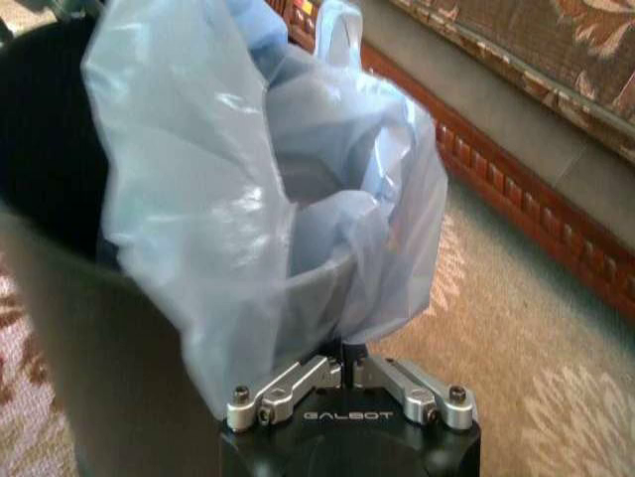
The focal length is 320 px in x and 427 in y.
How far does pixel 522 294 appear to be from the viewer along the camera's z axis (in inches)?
26.49

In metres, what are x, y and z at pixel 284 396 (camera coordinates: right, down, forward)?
(-0.014, 0.043, 0.122)

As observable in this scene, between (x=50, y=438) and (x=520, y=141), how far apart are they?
2.531ft

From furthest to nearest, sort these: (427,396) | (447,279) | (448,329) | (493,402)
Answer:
(447,279), (448,329), (493,402), (427,396)

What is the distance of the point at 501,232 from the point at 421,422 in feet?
2.61

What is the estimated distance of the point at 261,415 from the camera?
11.7 cm

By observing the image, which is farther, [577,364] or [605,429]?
[577,364]

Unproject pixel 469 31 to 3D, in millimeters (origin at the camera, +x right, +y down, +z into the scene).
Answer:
(256, -273, 549)

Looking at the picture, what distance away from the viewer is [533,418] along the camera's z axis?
0.49 m

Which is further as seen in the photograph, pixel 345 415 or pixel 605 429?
pixel 605 429

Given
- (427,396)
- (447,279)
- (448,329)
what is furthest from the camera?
(447,279)

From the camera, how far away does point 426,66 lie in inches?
27.07

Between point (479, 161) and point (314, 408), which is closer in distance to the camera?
point (314, 408)

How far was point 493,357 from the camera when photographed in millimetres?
544

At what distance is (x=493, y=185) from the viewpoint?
663 millimetres

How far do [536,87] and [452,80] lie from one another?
0.17 meters

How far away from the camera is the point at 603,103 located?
1.540ft

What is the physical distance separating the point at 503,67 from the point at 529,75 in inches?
1.66

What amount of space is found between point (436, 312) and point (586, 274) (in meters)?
0.31

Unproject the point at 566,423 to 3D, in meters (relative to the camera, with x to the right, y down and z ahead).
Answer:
(0.394, 0.216, 0.511)

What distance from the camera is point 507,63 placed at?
0.53 meters

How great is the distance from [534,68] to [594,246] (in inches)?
11.19

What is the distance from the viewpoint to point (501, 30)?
0.52m
